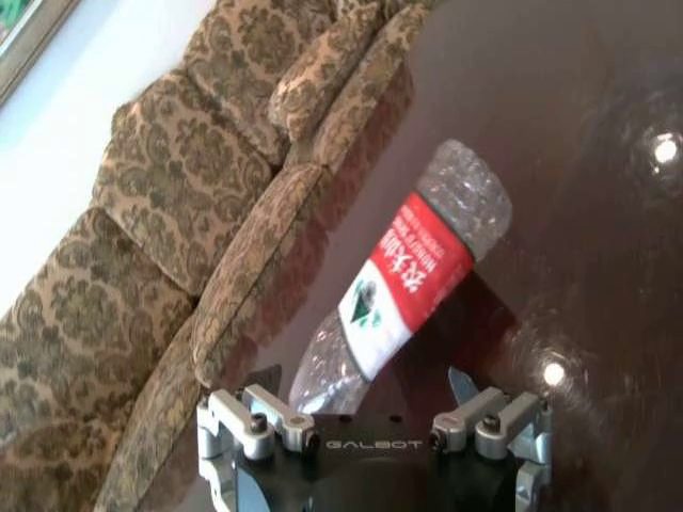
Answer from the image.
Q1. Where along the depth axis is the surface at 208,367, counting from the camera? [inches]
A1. 35.8 inches

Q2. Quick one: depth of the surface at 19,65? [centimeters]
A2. 140.6 centimeters

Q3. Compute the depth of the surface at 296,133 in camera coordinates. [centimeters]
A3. 114.1 centimeters

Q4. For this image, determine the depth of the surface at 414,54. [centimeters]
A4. 60.3 centimeters

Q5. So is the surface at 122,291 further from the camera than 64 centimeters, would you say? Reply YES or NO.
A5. YES

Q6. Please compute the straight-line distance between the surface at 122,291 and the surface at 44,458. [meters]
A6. 0.487 meters

